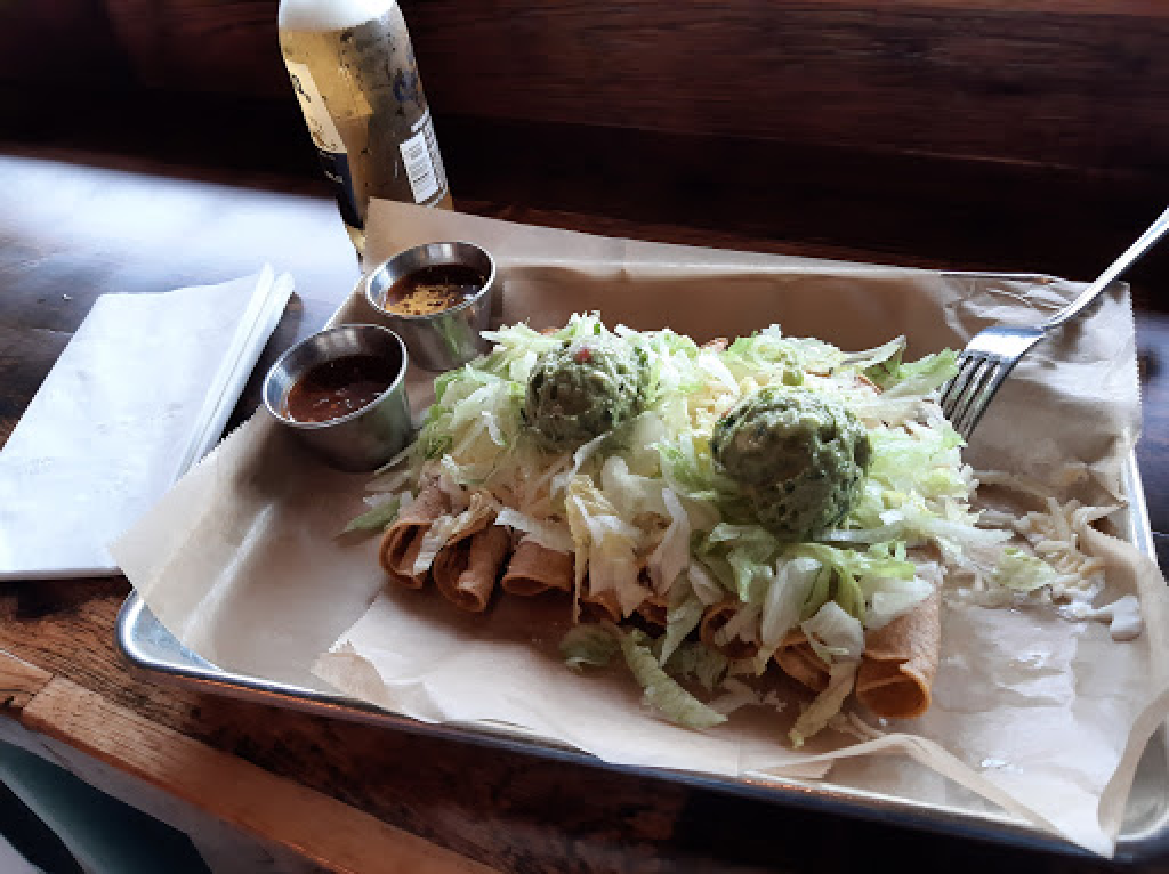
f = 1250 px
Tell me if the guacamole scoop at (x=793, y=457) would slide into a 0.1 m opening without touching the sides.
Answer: Yes.
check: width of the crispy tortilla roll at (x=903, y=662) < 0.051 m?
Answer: Yes.
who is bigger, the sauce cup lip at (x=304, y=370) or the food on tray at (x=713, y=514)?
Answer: food on tray
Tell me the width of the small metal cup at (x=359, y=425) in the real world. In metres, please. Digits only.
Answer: 0.060
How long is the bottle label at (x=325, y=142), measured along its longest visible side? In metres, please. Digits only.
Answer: 0.083
